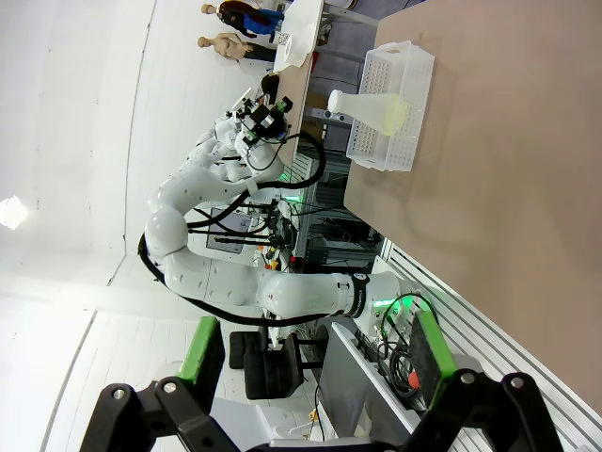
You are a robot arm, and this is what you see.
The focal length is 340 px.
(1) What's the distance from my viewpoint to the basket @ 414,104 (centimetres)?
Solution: 66.1
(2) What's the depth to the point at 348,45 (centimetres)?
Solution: 325.3
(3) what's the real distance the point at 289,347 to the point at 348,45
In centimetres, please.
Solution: 303.8
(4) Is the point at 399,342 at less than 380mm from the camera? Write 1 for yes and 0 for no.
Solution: 0
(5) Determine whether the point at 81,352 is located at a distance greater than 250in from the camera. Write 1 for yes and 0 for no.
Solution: 0
